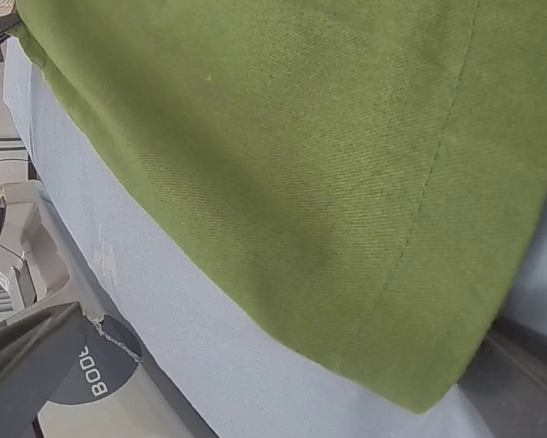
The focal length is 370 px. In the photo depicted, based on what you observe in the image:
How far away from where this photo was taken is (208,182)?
112 mm

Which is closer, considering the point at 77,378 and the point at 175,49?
the point at 175,49

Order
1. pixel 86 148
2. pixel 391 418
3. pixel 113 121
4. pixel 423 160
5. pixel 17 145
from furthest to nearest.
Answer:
1. pixel 17 145
2. pixel 86 148
3. pixel 113 121
4. pixel 391 418
5. pixel 423 160

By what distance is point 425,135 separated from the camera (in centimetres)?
7.3

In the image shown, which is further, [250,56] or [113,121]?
[113,121]

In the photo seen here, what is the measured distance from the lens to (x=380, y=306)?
0.285 ft

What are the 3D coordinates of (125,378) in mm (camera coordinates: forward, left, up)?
(219, 89, -102)

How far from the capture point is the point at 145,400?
0.21m

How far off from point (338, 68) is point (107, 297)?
275 millimetres

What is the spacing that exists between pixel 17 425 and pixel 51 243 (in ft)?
1.20

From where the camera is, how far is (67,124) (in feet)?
0.95

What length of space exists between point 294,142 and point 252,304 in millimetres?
46

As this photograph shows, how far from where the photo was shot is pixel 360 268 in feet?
0.30

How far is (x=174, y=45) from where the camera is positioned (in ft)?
0.45

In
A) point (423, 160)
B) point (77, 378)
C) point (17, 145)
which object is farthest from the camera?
point (17, 145)

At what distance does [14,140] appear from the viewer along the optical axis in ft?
9.29

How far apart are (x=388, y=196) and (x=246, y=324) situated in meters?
0.08

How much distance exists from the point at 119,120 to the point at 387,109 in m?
0.10

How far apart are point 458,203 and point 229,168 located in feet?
0.22

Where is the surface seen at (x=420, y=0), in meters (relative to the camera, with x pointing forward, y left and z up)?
(0.065, -0.032, 0.044)

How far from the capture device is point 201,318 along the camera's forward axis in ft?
0.53

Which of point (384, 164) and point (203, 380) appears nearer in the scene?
point (384, 164)

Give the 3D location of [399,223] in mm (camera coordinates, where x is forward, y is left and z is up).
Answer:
(81, -28, -2)
